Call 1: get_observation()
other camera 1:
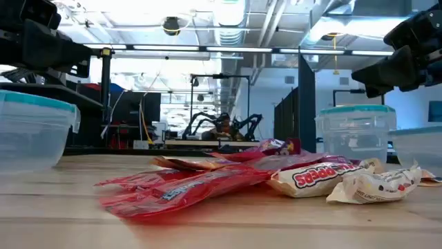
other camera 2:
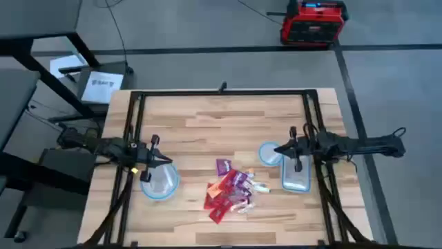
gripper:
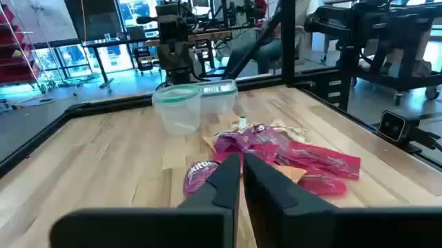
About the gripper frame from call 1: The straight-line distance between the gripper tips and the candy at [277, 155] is 23 cm.
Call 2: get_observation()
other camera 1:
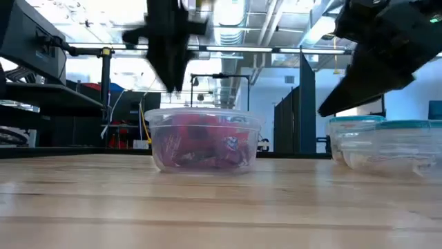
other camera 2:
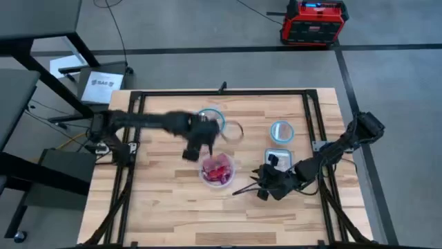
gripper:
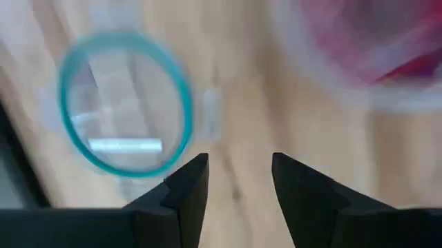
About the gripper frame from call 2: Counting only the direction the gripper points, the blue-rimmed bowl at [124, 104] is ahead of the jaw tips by 15 cm.
